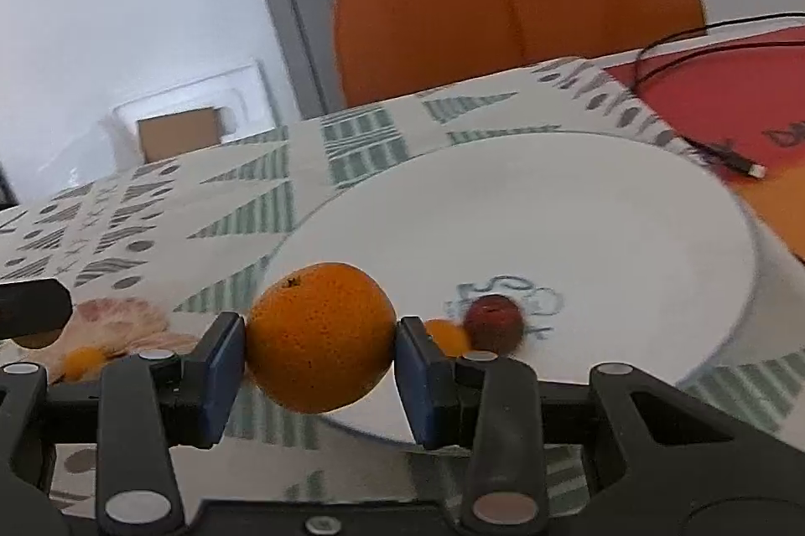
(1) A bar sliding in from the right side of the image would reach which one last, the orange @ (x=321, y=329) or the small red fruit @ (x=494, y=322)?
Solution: the orange
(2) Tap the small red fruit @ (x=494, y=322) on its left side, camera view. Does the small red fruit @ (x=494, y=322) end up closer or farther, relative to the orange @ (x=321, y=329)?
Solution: farther
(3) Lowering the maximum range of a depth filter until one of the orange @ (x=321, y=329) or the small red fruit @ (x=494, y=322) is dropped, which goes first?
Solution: the small red fruit
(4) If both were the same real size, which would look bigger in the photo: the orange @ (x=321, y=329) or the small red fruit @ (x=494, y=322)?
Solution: the orange
